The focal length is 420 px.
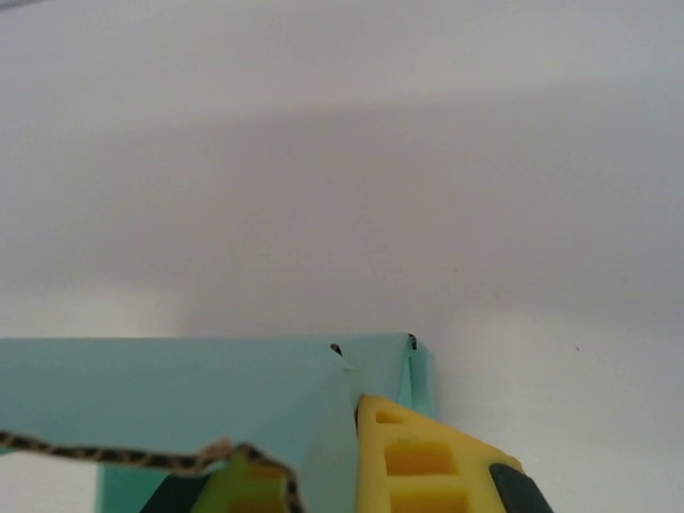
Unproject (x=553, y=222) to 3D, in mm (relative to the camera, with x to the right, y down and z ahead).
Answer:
(106, -17, 209)

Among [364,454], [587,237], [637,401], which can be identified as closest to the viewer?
[364,454]

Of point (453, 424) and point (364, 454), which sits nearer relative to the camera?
point (364, 454)

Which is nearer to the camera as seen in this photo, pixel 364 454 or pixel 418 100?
pixel 364 454

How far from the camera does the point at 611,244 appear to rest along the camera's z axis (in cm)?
19.9

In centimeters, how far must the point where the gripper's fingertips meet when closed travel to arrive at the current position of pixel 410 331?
12.4

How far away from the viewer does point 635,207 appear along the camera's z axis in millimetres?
201

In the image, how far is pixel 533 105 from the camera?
231 millimetres

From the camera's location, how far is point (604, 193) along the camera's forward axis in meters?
0.207

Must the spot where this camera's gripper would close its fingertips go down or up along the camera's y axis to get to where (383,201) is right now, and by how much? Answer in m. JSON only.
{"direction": "up", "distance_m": 0.067}

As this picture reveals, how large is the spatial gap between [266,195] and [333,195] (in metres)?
0.044

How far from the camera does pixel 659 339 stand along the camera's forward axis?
0.182 metres

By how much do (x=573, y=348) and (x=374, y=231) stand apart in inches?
4.47

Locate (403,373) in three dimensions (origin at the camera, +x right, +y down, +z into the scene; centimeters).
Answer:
(2.9, 5.8, 20.5)

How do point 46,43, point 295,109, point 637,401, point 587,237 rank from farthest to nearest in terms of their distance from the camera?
point 46,43, point 295,109, point 587,237, point 637,401

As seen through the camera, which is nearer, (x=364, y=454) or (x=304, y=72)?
(x=364, y=454)

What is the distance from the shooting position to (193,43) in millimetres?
321

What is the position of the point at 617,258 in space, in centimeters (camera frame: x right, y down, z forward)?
(13.0, 0.1, 19.7)

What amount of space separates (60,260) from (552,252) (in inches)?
12.41

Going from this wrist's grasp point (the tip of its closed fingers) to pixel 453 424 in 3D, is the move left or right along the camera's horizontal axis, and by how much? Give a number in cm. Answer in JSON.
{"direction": "right", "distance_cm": 5.1}

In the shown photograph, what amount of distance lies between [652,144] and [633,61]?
0.052 meters

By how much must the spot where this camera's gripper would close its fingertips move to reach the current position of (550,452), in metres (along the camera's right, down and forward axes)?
(0.090, 0.050, 0.087)

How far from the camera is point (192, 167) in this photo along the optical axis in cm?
28.4

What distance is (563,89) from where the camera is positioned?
0.229 m

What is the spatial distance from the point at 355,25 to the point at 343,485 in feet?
0.963

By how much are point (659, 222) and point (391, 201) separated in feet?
0.428

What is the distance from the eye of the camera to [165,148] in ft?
0.973
